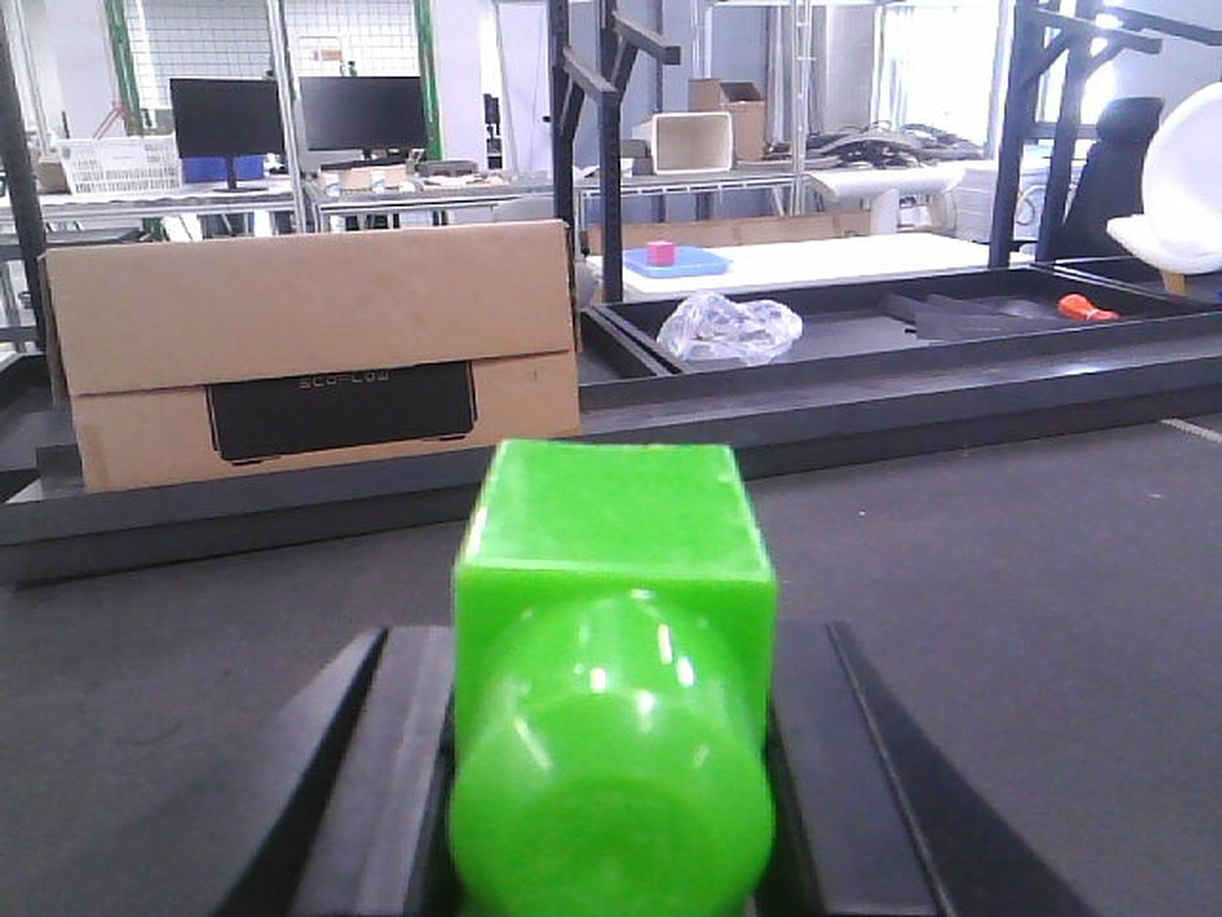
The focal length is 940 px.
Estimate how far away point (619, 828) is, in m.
0.078
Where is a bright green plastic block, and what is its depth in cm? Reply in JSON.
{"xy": [617, 583], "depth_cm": 9.0}
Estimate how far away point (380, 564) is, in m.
0.859
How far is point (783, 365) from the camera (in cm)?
125.7
